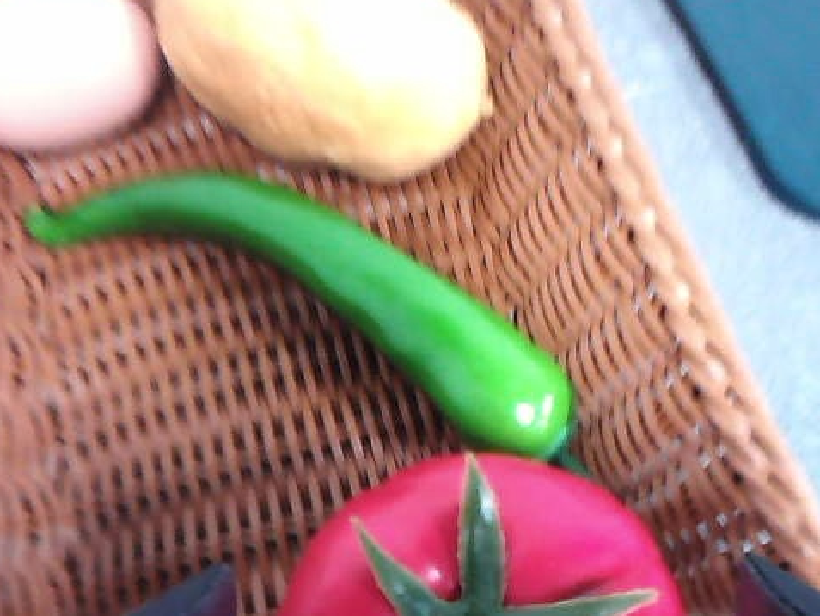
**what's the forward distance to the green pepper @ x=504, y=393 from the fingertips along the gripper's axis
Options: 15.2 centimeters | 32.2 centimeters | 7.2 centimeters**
7.2 centimeters

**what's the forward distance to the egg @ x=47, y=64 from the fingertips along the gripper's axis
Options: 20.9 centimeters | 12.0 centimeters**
12.0 centimeters

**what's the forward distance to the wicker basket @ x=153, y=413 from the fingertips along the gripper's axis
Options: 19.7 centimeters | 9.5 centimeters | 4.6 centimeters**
9.5 centimeters

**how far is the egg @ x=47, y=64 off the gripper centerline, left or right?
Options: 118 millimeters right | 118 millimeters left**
118 millimeters left

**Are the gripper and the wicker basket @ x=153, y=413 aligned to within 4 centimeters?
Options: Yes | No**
No

